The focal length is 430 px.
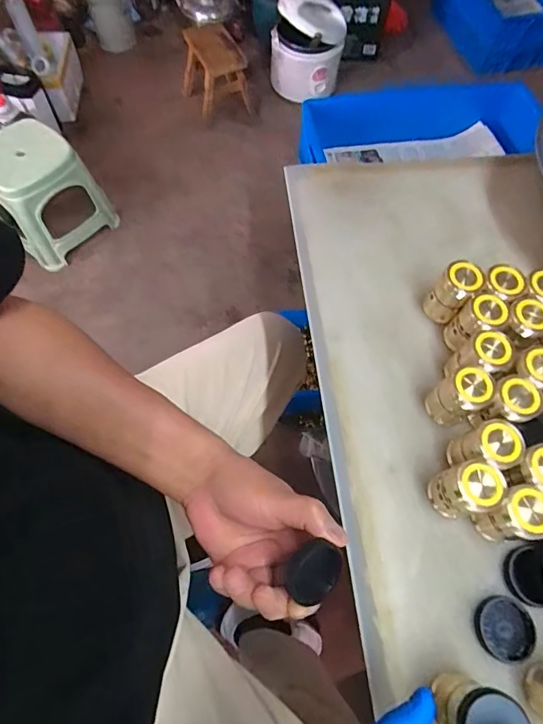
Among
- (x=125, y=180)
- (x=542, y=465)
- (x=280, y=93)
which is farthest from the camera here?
(x=280, y=93)

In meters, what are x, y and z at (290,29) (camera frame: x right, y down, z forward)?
(0.067, -1.191, 1.531)

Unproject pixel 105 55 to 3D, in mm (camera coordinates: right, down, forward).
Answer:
(-778, -1434, 1996)

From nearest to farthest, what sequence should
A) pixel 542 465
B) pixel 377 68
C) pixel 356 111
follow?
pixel 542 465
pixel 356 111
pixel 377 68

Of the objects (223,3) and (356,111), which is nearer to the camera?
(356,111)

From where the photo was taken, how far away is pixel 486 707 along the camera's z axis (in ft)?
0.911

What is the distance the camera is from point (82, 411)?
0.342 metres

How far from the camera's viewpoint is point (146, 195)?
5.056 feet

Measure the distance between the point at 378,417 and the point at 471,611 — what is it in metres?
0.170

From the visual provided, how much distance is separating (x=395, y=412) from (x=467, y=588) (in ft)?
0.508

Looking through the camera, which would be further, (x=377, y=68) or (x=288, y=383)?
(x=377, y=68)

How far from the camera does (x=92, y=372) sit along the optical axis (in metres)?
0.353

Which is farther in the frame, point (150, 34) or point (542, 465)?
point (150, 34)

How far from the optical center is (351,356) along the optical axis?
1.444ft

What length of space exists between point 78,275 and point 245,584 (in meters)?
1.322

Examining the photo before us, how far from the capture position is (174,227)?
4.540 feet

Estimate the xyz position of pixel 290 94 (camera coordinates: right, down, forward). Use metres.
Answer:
(0.075, -1.070, 1.716)

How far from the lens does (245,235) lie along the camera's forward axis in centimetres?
141.0

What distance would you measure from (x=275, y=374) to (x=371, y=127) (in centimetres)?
65.3

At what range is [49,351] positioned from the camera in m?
0.346

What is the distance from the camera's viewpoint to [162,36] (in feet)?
6.151

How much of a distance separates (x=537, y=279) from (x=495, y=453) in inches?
7.13

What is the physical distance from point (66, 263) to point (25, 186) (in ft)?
0.896
